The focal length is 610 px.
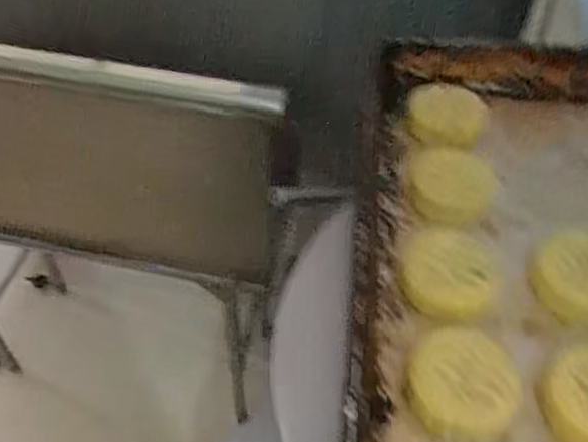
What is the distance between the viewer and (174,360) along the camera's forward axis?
158.0 cm

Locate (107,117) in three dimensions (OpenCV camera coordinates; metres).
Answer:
(-0.251, -0.140, 0.824)

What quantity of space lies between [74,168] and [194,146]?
8.68 inches

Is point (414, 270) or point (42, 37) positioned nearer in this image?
point (414, 270)

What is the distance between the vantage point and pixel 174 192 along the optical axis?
978 mm

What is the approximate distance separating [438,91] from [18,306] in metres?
1.39

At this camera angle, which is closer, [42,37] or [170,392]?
[42,37]

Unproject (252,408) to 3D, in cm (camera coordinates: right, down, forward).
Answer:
(-9.5, 42.9, 139.9)

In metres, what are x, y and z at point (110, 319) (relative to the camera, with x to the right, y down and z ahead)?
(-0.479, 0.259, 1.599)

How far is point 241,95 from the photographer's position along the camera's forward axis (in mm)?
747

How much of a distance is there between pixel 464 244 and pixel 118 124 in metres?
0.57

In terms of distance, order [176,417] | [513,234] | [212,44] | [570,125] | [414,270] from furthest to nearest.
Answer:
[176,417], [212,44], [570,125], [513,234], [414,270]

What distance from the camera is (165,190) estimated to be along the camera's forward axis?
97.9cm

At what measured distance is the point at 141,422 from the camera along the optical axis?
1517 millimetres

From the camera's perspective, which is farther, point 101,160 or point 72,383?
point 72,383

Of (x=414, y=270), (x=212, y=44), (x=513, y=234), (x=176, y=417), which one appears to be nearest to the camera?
(x=414, y=270)

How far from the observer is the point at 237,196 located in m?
0.97

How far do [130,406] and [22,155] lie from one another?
830mm

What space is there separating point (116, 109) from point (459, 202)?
1.683 feet

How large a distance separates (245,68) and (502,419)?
606mm

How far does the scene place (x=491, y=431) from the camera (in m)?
0.36

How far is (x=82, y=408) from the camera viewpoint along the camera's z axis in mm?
1534

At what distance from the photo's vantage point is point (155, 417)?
5.000 feet
